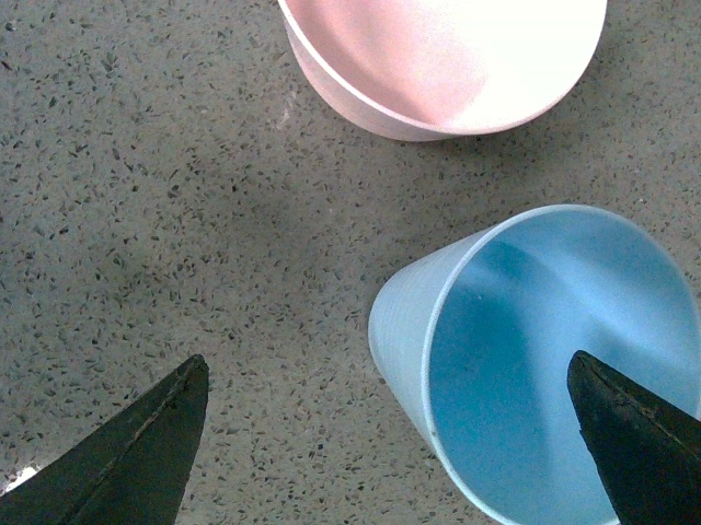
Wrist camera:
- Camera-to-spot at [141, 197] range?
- around 15.4 centimetres
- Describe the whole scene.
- A light blue cup-like container and a pale pink one sit on a grey, speckled surface. The pink one is partly cut off at the top of the photo. Two dark gripper fingers reach in from the lower edges, one of them overlapping the blue container.
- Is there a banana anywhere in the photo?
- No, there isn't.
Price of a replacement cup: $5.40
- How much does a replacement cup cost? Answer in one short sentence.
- A replacement cup costs $5.40.
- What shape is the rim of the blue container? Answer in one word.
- Round
